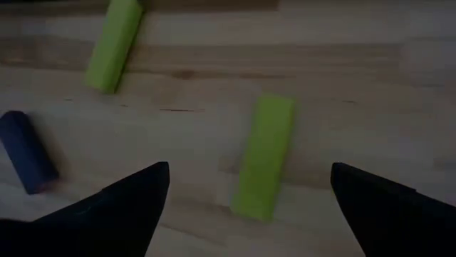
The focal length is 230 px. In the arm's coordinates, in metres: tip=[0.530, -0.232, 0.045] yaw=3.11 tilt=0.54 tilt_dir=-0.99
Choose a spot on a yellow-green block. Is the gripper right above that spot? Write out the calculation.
Yellow-green block: pixel (263, 157)
Going straight down, the gripper lands at: (265, 164)
Error right in the image ≈ 0.000 m
Error up in the image ≈ 0.004 m
Image right, in the arm's axes = (cos(yaw), sin(yaw)) = (cos(3.11), sin(3.11)) = (-1.000, 0.032)
Image up, in the arm's axes = (-sin(yaw), cos(yaw)) = (-0.032, -1.000)
Move = error right × image right + error up × image up = 0.000 × (-1.000, 0.032) + 0.004 × (-0.032, -1.000) = (0.000, -0.004) m
New position = tip + move = (0.530, -0.232) + (0.000, -0.004) = (0.530, -0.236) m
Distance to move = √(0.000² + (-0.004)²) = 0.004 m
Lined up (within 0.02 m)? 0.004 < 0.02, so yes
